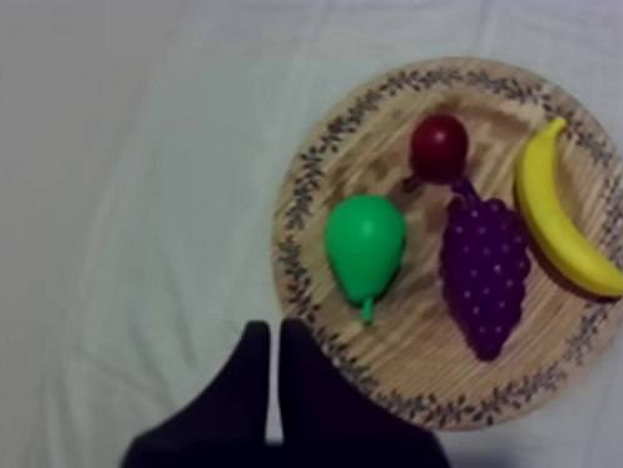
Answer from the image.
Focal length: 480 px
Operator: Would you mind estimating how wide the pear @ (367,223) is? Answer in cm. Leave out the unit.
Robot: 6.2
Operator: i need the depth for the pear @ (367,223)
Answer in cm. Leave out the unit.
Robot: 36.1
